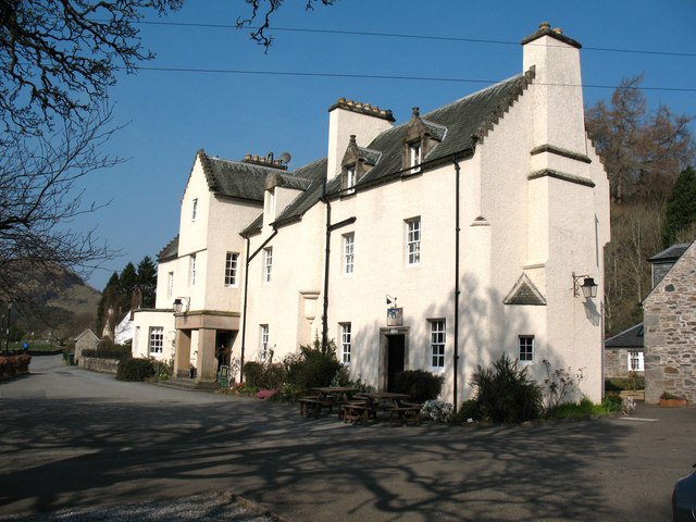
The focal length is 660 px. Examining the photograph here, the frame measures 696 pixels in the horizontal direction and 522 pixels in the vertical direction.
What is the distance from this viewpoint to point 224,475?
971 cm

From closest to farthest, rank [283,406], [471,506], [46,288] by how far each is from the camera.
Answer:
[471,506], [46,288], [283,406]

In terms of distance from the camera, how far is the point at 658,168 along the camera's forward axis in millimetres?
45688

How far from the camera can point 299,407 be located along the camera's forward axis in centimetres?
2147

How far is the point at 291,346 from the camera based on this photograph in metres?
25.4

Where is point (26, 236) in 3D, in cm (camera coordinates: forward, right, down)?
(970, -474, -36)

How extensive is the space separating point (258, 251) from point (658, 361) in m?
16.7

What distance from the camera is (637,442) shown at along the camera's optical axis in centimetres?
1418

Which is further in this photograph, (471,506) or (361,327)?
(361,327)

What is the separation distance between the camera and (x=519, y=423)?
1711 centimetres

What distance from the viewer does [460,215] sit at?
62.3ft

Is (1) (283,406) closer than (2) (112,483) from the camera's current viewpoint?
No

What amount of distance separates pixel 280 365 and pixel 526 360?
1016 centimetres

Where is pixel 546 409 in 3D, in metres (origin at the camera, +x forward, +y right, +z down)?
(18.11, 5.46, 4.09)

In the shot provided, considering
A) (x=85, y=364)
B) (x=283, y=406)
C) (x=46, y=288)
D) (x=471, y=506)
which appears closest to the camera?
(x=471, y=506)

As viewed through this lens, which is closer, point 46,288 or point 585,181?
point 46,288

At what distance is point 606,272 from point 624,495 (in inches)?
1634

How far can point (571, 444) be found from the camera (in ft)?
44.8

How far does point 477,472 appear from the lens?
33.6 ft

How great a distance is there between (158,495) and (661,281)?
842 inches

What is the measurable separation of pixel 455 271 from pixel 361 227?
17.2ft

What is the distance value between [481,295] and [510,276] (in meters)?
1.27

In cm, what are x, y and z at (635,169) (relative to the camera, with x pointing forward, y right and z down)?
(4628, 2024, -647)
